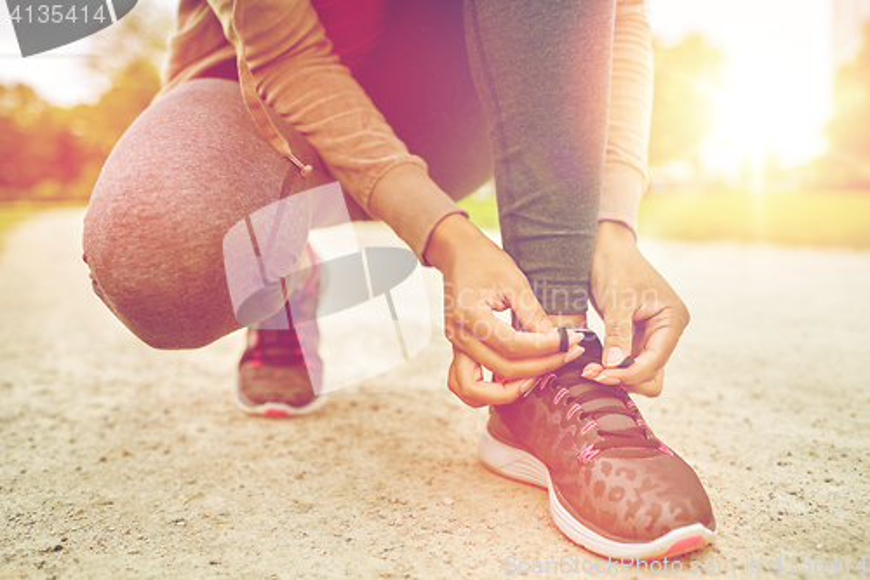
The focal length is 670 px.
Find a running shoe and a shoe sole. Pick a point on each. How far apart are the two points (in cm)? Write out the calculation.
Running shoe: at (599, 465), depth ≈ 58.1 cm
Shoe sole: at (573, 526), depth ≈ 57.4 cm
Gap in the image plane ≈ 5.5 cm
Depth gap = 58.1 - 57.4 = 0.7 cm
Straight-line distance = √(gap in the image plane² + depth gap²) = √(5.5² + 0.7²) = 5.5 cm
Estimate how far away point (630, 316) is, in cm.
60.9
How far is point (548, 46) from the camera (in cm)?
60.5
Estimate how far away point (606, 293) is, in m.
0.63
